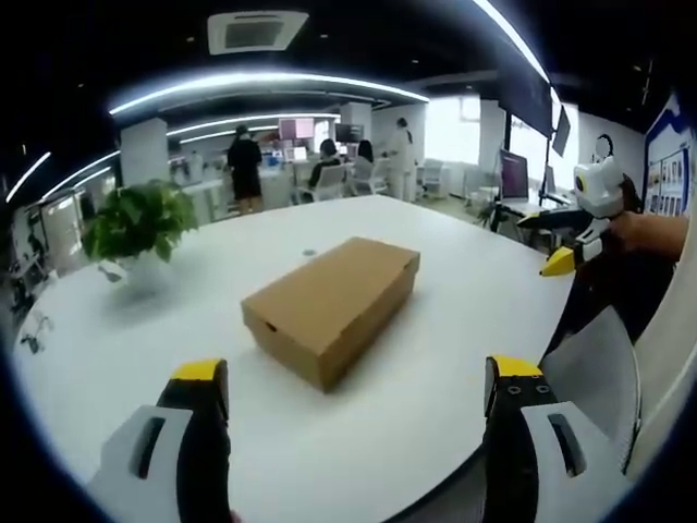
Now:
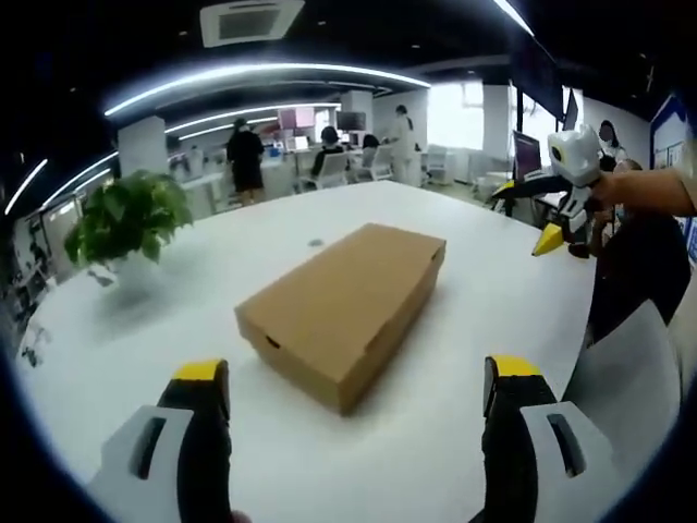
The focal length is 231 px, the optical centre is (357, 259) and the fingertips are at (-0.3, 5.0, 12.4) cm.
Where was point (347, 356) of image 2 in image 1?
[327, 337]
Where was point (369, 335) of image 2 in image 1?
[345, 323]
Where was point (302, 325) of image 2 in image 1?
[294, 315]
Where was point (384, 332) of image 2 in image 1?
[358, 323]
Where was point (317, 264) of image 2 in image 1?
[309, 270]
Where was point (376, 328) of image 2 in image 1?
[350, 319]
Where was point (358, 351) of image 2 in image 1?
[336, 334]
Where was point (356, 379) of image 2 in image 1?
[335, 357]
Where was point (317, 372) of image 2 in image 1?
[303, 347]
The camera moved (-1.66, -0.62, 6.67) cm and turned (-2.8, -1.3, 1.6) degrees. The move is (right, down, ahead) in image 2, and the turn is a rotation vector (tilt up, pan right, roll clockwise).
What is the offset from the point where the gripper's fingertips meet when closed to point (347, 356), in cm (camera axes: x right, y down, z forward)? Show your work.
Same point in image 1: (327, 337)
Lens distortion: small
Without the rotation = (327, 337) rotated by (2.8, 1.3, -1.6) degrees = (335, 325)
Disparity in y = 325 - 356 = -31 px
Pixels from centre = 325 - 259 = 66 px
Depth = (focal length * move down - pixels from centre * move ahead) / disparity = (231 * (-0.62) - 66 * 6.67) / (-31) = (-143.22 - 440.22) / (-31) = -583.44 / (-31) = 18.8 cm
Right of the camera ~ -0.8 cm
Down from the camera ~ 8.4 cm
Offset = (right, down, depth) - fingertips = (-0.8, 8.4, 18.8) - (-0.3, 5.0, 12.4) = (-0.5, 3.4, 6.4) cm
Is that point where the fingertips would close? no
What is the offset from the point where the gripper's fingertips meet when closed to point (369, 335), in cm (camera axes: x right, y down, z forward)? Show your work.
Same point in image 1: (345, 323)
Lens distortion: small
Without the rotation = (345, 323) rotated by (2.8, 1.3, -1.6) degrees = (352, 311)
Disparity in y = 311 - 335 = -24 px
Pixels from centre = 311 - 259 = 52 px
Depth = (focal length * move down - pixels from centre * move ahead) / disparity = (231 * (-0.62) - 52 * 6.67) / (-24) = (-143.22 - 346.84) / (-24) = -490.06 / (-24) = 20.4 cm
Right of the camera ~ 1.1 cm
Down from the camera ~ 6.9 cm
Offset = (right, down, depth) - fingertips = (1.1, 6.9, 20.4) - (-0.3, 5.0, 12.4) = (1.4, 1.9, 8.0) cm
Is that point where the fingertips would close? no
